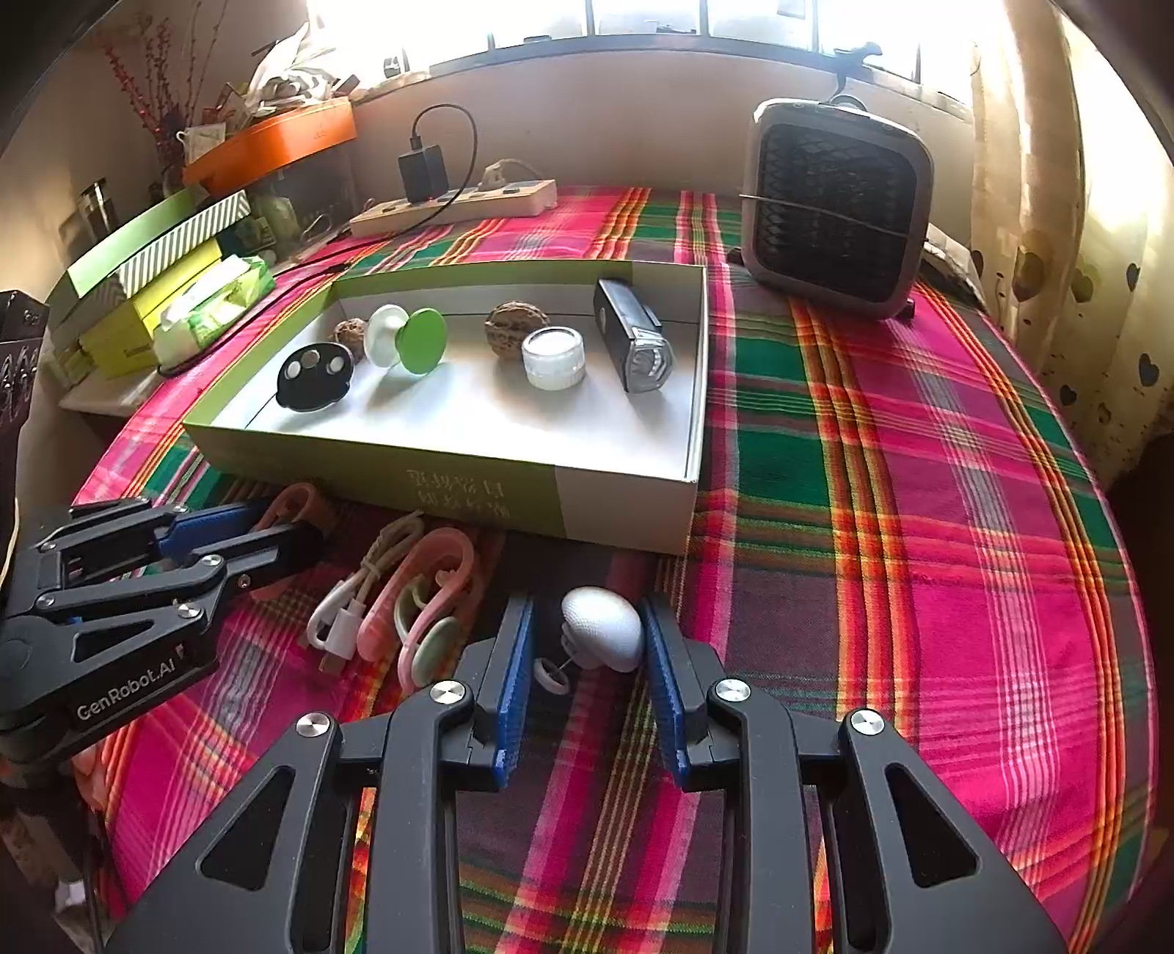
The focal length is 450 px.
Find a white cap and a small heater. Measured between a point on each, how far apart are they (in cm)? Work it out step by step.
White cap: at (552, 352), depth ~ 18.4 cm
Small heater: at (837, 180), depth ~ 17.7 cm
Difference in the image plane ~ 19.1 cm
Depth difference = 18.4 - 17.7 = 0.7 cm
Total distance = sqrt(difference in the image plane**2 + depth difference**2) = sqrt(19.1**2 + 0.7**2) = 19.1 cm
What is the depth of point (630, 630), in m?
0.105
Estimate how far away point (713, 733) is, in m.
0.072
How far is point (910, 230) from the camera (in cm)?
16.9
